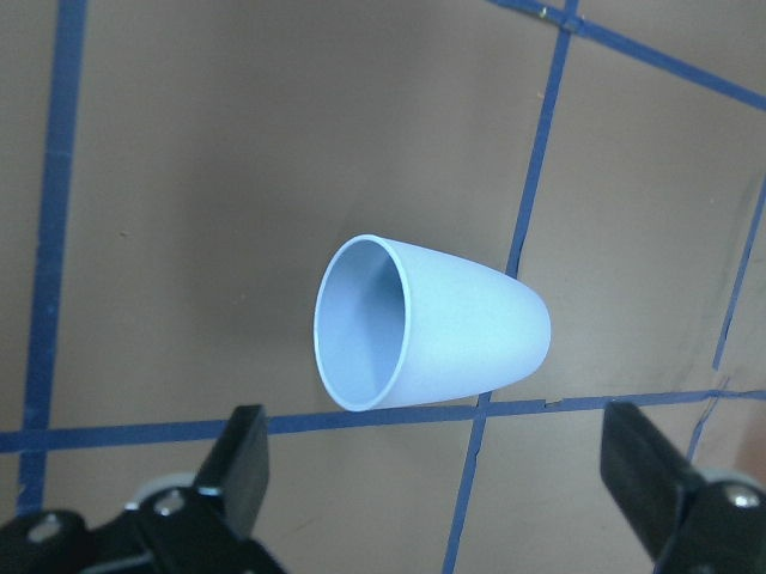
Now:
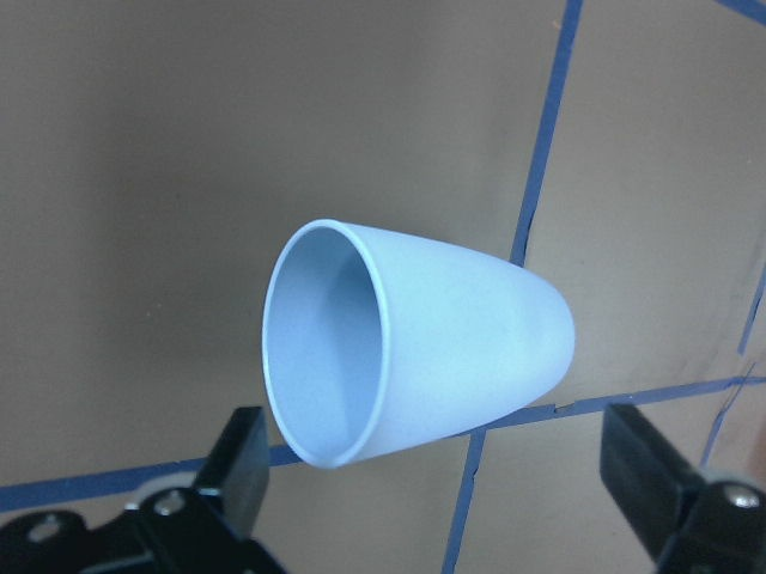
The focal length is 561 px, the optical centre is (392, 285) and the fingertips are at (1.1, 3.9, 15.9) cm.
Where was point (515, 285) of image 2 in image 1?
[508, 291]
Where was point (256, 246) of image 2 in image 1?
[312, 256]
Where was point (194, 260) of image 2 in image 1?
[266, 265]
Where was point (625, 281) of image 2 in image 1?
[604, 297]
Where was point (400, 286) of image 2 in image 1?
[421, 285]
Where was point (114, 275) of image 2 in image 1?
[208, 275]
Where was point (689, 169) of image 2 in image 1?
[659, 207]
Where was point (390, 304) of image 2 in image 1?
[412, 296]
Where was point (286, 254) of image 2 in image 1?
[336, 258]
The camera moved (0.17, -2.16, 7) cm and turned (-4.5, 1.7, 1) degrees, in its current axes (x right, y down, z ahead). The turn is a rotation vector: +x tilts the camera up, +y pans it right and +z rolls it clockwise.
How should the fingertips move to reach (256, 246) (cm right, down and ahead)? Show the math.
Same point in image 1: (312, 256)
Lens distortion: small
Without the rotation = (312, 256) rotated by (4.5, -1.7, -1) degrees = (293, 213)
Disparity in x = 293 - 256 = 37 px
Pixels from centre = 293 - 392 = -99 px
Depth = (focal length * move right - pixels from centre * move ahead) / disparity = (561 * 0.17 - (-99) * 7) / 37 = (95.37 - (-693)) / 37 = 788.37 / 37 = 21.3 cm
Right of the camera = (x - centre x) * depth / focal length = (256 - 392) * 21.3 / 561 = -5.2 cm
Down from the camera = (y - centre y) * depth / focal length = (246 - 285) * 21.3 / 561 = -1.5 cm
Offset = (right, down, depth) - fingertips = (-5.2, -1.5, 21.3) - (1.1, 3.9, 15.9) = (-6.3, -5.4, 5.4) cm
Between the fingers? no
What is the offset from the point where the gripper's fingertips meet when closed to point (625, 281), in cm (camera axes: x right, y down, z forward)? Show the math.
Same point in image 1: (604, 297)
Lens distortion: small
Without the rotation = (604, 297) rotated by (4.5, -1.7, -1) degrees = (585, 249)
Disparity in x = 585 - 625 = -40 px
Pixels from centre = 585 - 392 = 193 px
Depth = (focal length * move right - pixels from centre * move ahead) / disparity = (561 * 0.17 - 193 * 7) / (-40) = (95.37 - 1351) / (-40) = -1255.63 / (-40) = 31.4 cm
Right of the camera = (x - centre x) * depth / focal length = (625 - 392) * 31.4 / 561 = 13.0 cm
Down from the camera = (y - centre y) * depth / focal length = (281 - 285) * 31.4 / 561 = -0.2 cm
Offset = (right, down, depth) - fingertips = (13.0, -0.2, 31.4) - (1.1, 3.9, 15.9) = (11.9, -4.1, 15.5) cm
Between the fingers? no
